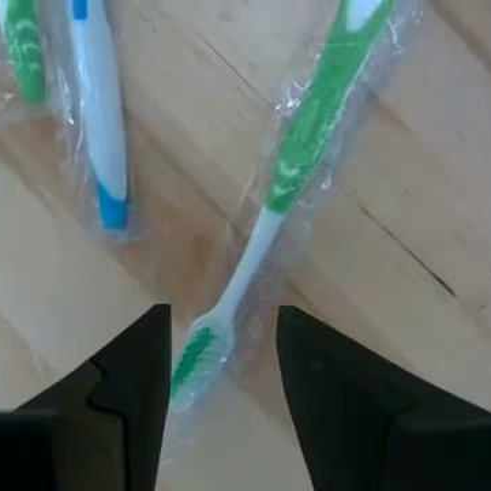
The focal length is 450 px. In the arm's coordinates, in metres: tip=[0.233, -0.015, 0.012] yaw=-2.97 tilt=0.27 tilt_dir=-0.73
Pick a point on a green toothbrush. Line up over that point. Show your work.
Green toothbrush: pixel (292, 179)
Spot straight below the gripper: (232, 299)
Gap right in the image ~ 0.016 m
Gap up in the image ~ 0.035 m
Image right, in the arm's axes = (cos(yaw), sin(yaw)) = (cos(-2.97), sin(-2.97)) = (-0.985, -0.171)
Image up, in the arm's axes = (-sin(yaw), cos(yaw)) = (0.171, -0.985)
Move = gap right * image right + gap up * image up = 0.016 * (-0.985, -0.171) + 0.035 * (0.171, -0.985) = (-0.010, -0.037) m
Target = tip + move = (0.233, -0.015) + (-0.010, -0.037) = (0.223, -0.052) m
Length of the move = sqrt((-0.010)**2 + (-0.037)**2) = 0.038 m
Lined up before moving (within 0.02 m)? 0.038 >= 0.02, so no
